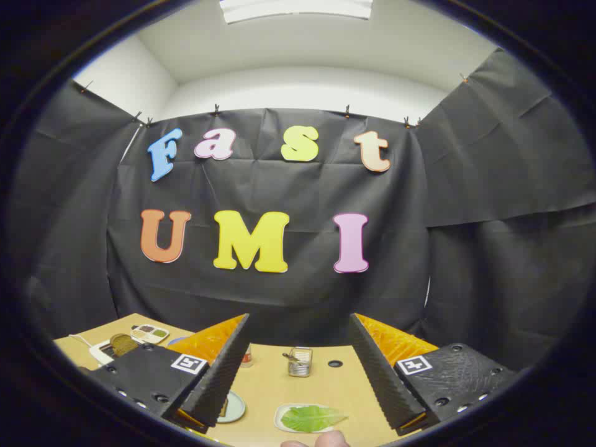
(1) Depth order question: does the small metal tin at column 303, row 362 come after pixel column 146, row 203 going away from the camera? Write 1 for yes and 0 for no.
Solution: 0
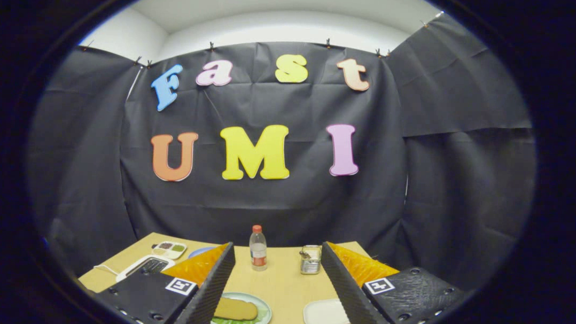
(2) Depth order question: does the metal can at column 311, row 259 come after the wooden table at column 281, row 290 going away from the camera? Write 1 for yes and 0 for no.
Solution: 1
